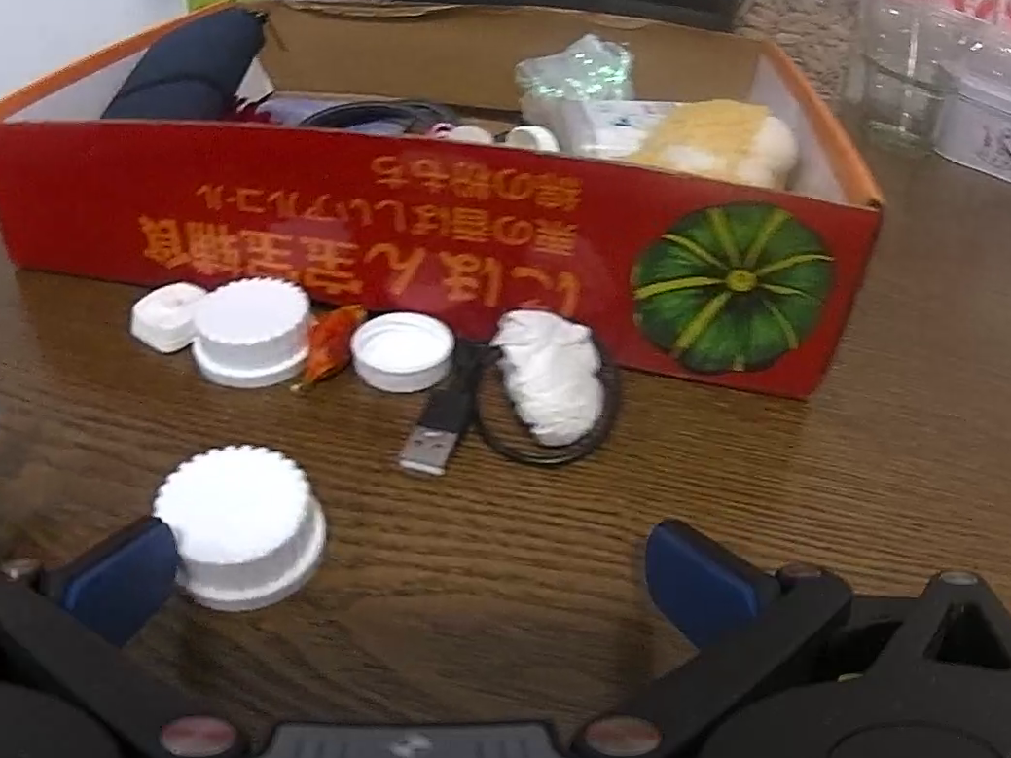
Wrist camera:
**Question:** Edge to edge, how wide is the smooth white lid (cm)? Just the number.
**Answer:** 3.1

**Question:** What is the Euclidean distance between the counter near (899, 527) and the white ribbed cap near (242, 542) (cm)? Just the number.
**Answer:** 17.9

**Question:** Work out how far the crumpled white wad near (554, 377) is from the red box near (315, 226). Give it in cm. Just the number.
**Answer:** 9.0

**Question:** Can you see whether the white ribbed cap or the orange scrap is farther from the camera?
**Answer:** orange scrap

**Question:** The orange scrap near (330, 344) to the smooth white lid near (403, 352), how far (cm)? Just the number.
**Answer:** 2.3

